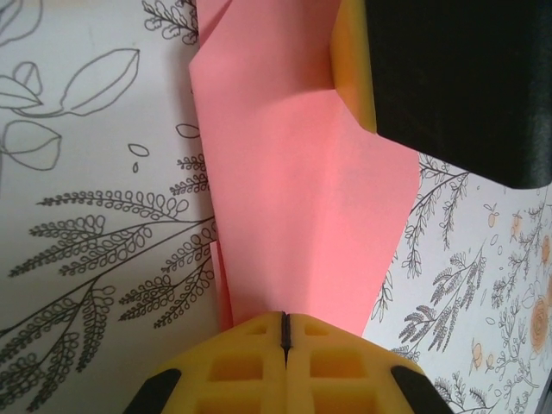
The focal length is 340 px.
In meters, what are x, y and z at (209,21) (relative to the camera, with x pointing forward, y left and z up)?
(0.083, 0.017, 0.046)

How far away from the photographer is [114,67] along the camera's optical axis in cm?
7.1

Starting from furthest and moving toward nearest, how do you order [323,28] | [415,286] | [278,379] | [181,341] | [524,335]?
1. [524,335]
2. [415,286]
3. [323,28]
4. [181,341]
5. [278,379]

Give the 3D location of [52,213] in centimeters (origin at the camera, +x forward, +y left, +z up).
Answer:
(6.5, 4.4, -0.1)

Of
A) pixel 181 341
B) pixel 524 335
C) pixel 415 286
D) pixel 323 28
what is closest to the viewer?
pixel 181 341

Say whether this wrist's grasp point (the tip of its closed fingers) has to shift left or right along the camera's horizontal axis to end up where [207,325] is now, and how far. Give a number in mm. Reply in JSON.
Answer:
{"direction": "left", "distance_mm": 20}

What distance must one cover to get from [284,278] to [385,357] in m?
0.037

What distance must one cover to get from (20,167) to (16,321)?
0.093 feet

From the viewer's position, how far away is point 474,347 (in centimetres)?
18.0

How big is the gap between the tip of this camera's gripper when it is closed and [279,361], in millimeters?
28

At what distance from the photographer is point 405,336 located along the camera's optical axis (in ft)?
0.457

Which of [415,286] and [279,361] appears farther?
[415,286]

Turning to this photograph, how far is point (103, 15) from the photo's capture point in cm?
7.0

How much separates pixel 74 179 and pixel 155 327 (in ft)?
0.121

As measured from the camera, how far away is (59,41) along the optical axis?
65 millimetres

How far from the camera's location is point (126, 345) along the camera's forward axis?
0.073 m

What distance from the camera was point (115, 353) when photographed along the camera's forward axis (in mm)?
72

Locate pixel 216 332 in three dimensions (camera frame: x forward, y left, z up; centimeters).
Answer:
(8.7, 1.6, -3.2)

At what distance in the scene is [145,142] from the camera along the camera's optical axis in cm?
7.5

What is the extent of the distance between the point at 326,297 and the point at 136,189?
2.63 inches

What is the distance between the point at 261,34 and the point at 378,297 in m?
0.099

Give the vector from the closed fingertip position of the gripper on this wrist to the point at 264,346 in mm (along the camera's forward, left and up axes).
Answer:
(-22, 5, 4)

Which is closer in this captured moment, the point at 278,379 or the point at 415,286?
the point at 278,379

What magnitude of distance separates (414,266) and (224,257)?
93 millimetres

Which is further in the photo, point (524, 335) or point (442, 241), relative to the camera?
point (524, 335)

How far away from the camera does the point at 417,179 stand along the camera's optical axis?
0.141 metres

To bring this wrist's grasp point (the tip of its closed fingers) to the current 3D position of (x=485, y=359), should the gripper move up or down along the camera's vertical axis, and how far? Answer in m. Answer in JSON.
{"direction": "down", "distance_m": 0.052}
